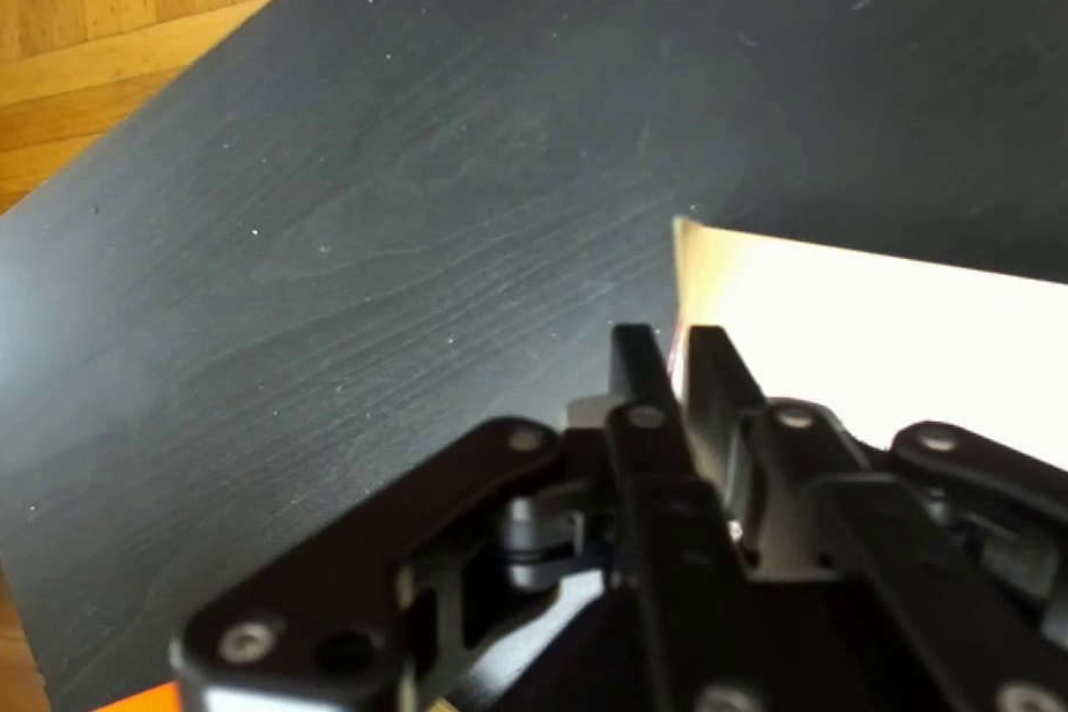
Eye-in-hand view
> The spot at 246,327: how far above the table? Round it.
approximately 0.00 m
